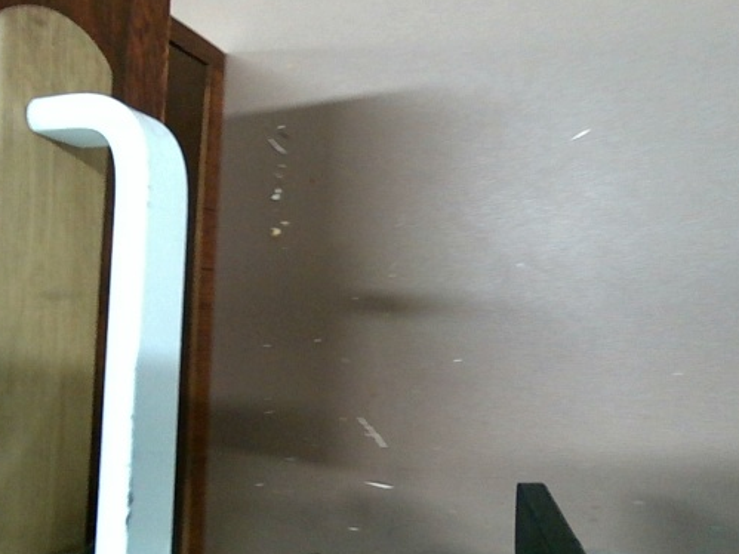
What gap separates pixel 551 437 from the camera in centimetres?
21.8

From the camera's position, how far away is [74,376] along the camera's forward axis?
4.96 inches

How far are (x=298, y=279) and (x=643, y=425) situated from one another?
158mm

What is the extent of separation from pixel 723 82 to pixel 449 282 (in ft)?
0.409

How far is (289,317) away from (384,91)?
11.2 centimetres

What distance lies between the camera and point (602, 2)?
221 mm

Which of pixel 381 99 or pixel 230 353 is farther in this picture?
pixel 230 353

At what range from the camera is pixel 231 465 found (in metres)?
0.278

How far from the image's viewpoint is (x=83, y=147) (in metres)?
0.129

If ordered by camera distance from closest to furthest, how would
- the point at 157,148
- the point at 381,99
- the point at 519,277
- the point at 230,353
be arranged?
the point at 157,148 < the point at 519,277 < the point at 381,99 < the point at 230,353

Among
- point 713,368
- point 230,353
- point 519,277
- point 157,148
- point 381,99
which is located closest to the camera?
point 157,148

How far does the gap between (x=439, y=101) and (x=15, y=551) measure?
21.1cm

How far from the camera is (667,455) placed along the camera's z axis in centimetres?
20.1

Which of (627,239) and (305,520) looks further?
(305,520)

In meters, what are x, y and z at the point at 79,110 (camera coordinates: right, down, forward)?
(-0.057, -0.033, 0.114)

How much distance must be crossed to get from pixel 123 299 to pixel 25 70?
5.5 centimetres

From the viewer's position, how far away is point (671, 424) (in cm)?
20.2

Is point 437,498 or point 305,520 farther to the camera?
point 305,520

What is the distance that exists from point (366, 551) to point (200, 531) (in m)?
0.089

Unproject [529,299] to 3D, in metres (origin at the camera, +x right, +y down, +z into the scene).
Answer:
(0.064, 0.009, 0.226)

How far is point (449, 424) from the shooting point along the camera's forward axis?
0.774ft

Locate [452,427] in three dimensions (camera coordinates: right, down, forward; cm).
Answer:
(3.4, 6.2, 23.5)

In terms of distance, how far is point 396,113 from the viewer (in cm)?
25.5
